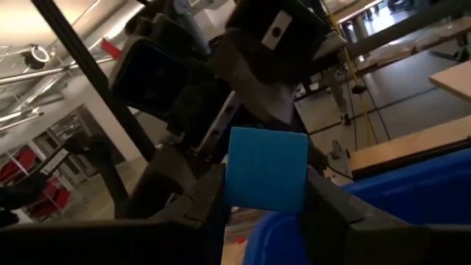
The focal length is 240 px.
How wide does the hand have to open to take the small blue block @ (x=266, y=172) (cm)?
2.9
